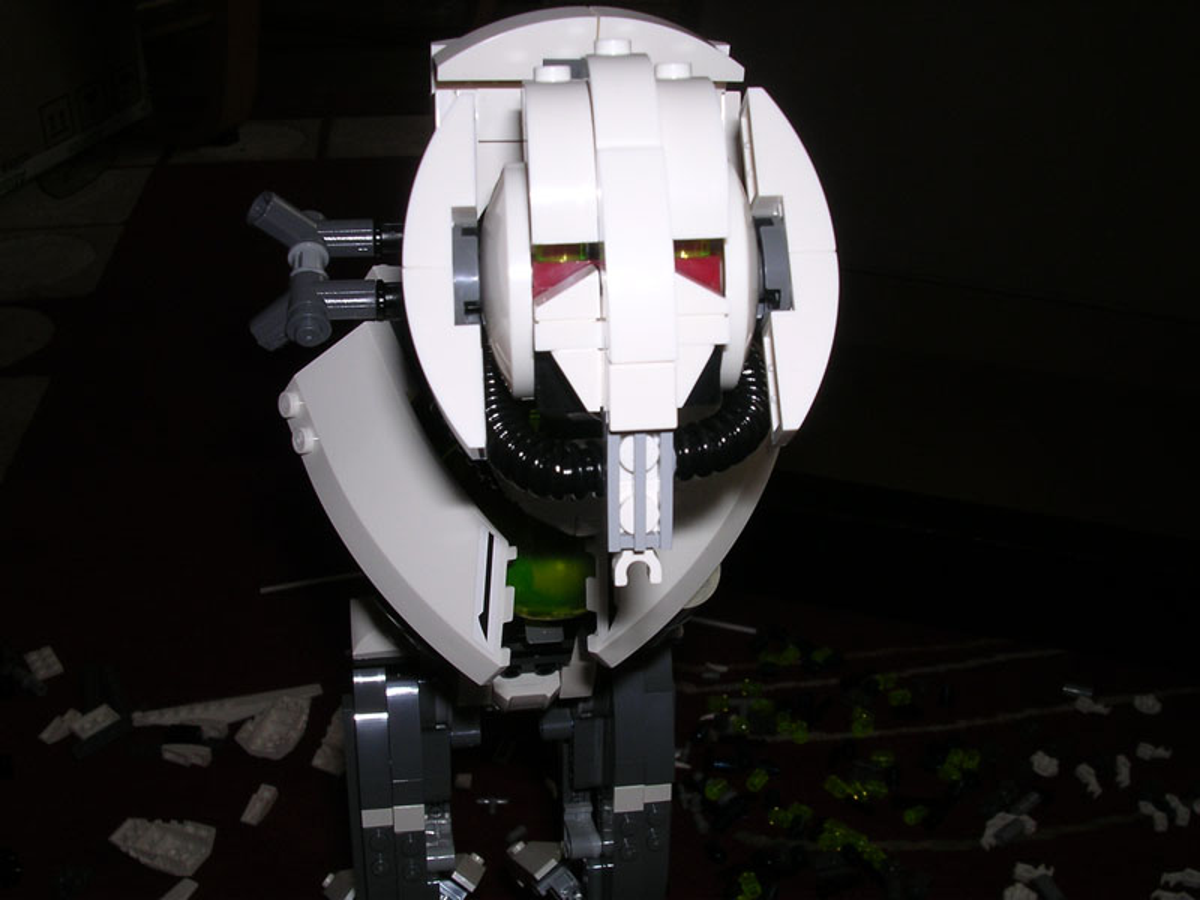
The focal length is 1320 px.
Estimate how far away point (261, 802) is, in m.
0.60
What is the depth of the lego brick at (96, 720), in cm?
64.8
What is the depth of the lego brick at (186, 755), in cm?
63.0
